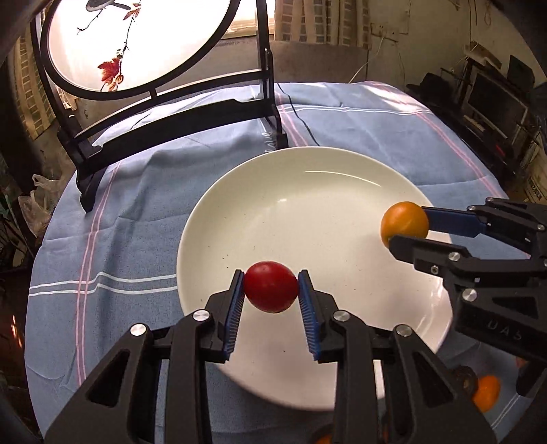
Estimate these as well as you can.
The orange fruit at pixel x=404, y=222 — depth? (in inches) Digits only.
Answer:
4.6
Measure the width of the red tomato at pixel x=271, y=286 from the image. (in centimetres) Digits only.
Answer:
3.2
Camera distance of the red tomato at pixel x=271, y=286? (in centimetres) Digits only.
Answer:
10.9
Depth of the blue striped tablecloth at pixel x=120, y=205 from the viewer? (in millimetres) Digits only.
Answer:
238
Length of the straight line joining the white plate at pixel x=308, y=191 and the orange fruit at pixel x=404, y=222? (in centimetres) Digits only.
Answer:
12.4
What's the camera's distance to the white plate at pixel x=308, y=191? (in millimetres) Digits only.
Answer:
227
